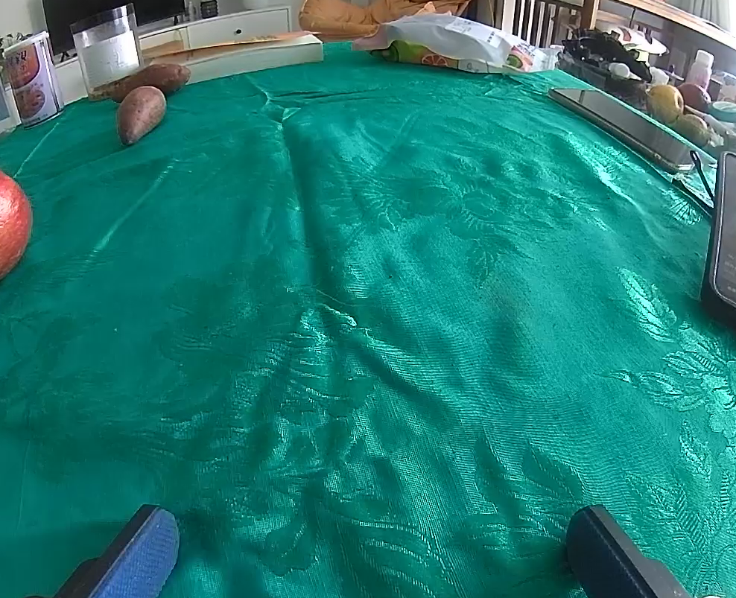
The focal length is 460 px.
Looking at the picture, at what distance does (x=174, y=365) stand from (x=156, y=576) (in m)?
0.074

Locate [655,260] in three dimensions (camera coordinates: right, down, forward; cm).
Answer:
(13.8, -2.4, 19.1)

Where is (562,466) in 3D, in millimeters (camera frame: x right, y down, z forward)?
(55, 45, 114)

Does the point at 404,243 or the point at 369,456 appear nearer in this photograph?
the point at 369,456

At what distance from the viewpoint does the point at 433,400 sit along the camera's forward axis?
0.131 meters

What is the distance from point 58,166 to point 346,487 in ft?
1.160

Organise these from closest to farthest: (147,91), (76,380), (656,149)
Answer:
(76,380)
(656,149)
(147,91)

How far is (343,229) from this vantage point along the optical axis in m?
0.199

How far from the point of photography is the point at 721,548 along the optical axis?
89mm

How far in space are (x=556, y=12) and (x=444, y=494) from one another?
2.156 m

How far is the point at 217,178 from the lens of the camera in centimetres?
24.5

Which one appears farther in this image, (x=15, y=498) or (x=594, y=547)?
(x=15, y=498)

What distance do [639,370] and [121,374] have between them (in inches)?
7.09

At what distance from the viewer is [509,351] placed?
5.74 inches

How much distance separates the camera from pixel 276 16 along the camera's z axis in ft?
7.716

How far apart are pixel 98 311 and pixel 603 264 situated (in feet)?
0.705

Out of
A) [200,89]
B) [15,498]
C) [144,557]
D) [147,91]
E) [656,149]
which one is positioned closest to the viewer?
[144,557]

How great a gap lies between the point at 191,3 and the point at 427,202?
289.8 centimetres

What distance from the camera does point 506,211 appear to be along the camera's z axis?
21.3 centimetres

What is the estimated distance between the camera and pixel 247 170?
25.1 centimetres

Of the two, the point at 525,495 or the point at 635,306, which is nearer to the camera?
the point at 525,495

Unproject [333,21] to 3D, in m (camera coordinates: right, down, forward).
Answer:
(-0.148, -1.224, 1.733)

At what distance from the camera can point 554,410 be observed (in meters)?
0.128
